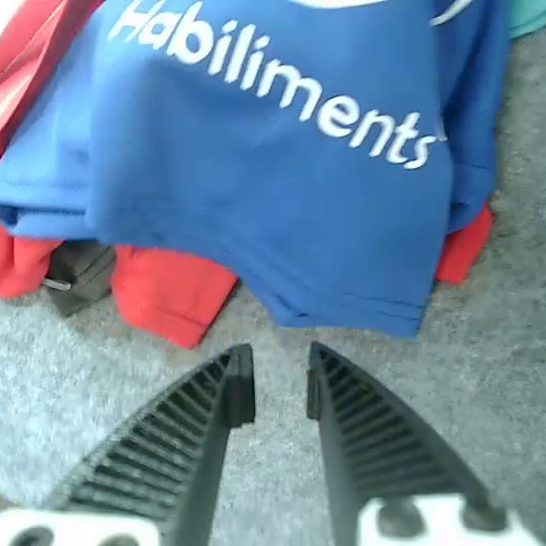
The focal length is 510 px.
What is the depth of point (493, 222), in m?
0.257
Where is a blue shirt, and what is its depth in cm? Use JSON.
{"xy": [263, 170], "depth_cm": 19.6}
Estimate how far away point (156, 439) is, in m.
0.096
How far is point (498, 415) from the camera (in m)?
0.255
